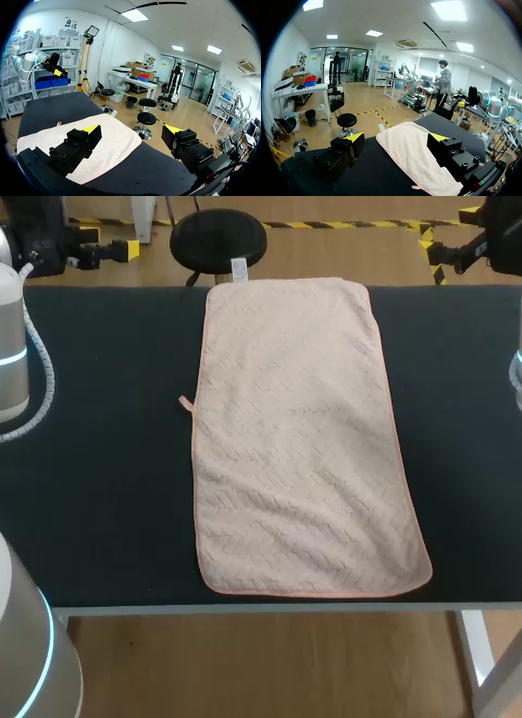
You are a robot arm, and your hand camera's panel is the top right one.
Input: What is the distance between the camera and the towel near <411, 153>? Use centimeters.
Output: About 35.5 centimeters.
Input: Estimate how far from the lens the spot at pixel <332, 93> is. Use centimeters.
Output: About 192.0 centimeters.
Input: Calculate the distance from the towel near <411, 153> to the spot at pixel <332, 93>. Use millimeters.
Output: About 2427 millimeters.
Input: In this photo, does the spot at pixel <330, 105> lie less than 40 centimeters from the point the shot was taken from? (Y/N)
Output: N.
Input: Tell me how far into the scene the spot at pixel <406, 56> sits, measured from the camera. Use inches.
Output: About 175.3 inches.
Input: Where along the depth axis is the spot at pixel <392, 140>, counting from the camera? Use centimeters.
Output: About 42.3 centimeters.
